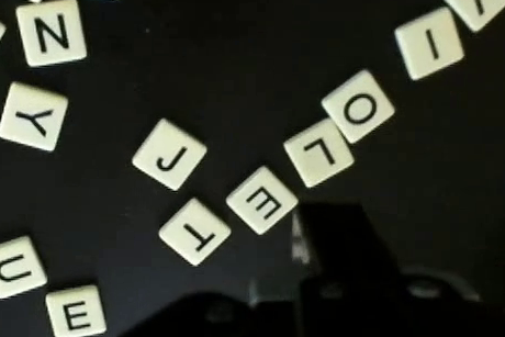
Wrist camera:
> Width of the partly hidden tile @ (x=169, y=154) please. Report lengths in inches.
0.7 inches
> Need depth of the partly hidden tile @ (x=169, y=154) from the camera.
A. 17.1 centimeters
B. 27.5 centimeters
B
